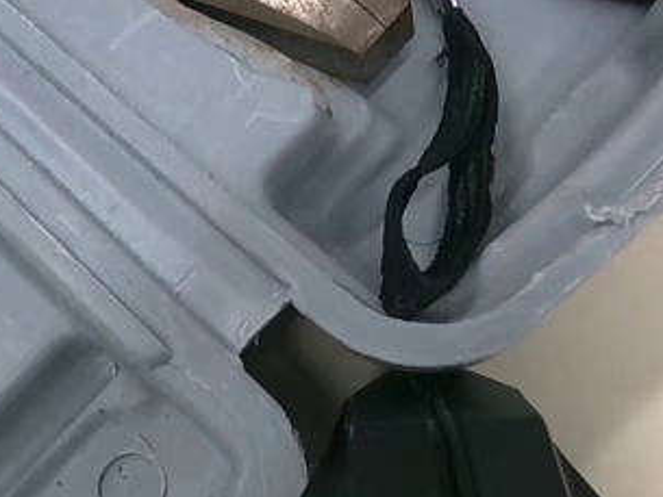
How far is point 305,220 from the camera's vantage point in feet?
0.320

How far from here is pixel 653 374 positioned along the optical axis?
10.2 cm

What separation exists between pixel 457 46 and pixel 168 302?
1.84 inches

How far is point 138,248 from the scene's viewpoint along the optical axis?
0.092 m

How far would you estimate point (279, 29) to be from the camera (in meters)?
0.103

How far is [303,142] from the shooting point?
0.321 ft

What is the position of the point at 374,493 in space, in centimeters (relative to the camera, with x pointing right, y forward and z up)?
(0.4, 7.3, -2.1)

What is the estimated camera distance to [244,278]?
0.091 metres

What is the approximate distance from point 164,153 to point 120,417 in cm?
3.1

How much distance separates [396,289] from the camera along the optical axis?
0.088 m

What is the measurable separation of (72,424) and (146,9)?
4.9cm

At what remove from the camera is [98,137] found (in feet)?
0.321

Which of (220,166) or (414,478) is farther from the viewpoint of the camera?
(220,166)

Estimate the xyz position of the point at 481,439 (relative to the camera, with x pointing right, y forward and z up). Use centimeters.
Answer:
(1.4, 7.9, -1.8)

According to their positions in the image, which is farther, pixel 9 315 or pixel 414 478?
pixel 9 315

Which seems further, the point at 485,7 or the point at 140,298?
the point at 485,7

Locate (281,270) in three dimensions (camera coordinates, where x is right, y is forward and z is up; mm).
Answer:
(-5, 91, -2)

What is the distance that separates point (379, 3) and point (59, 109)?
3.9 cm

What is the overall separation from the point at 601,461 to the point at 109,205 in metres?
0.064

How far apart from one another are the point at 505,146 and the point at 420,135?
0.40 inches

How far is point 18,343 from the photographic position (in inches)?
3.74
